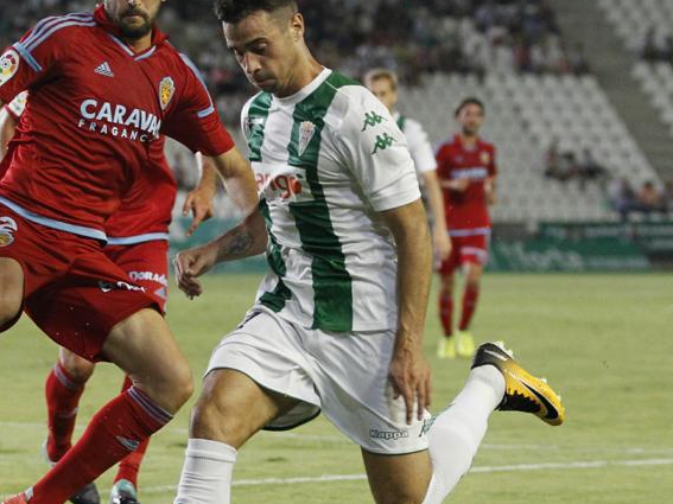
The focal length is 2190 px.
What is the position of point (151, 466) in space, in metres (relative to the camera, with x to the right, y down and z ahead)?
(-1.00, 1.16, 11.76)

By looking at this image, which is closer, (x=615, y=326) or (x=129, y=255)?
(x=129, y=255)

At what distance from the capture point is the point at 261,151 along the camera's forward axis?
741 cm

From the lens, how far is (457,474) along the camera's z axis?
300 inches

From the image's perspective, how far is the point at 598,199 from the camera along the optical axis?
47.5 metres

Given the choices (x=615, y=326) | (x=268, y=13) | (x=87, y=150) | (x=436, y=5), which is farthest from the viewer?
(x=436, y=5)

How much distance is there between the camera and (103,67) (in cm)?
838

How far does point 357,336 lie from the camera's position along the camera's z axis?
7114mm

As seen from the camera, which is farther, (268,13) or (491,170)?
(491,170)

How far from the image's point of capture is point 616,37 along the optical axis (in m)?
52.5

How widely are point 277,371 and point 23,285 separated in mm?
1630

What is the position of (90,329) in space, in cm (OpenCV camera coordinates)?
(-94, 30, 837)

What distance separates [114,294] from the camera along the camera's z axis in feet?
27.6

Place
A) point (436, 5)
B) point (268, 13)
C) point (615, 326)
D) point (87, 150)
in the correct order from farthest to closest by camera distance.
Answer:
point (436, 5)
point (615, 326)
point (87, 150)
point (268, 13)

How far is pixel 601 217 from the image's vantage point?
47.4 m

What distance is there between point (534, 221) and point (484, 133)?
3832 millimetres

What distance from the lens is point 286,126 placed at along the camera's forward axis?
7.28 metres

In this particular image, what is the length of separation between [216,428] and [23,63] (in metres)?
2.03

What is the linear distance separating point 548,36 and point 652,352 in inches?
1191

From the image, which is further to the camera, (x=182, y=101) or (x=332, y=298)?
(x=182, y=101)

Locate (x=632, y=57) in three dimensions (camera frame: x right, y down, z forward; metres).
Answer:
(6.92, -4.57, 51.91)

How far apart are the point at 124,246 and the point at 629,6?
4529 cm

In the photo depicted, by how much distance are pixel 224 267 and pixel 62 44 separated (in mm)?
34620
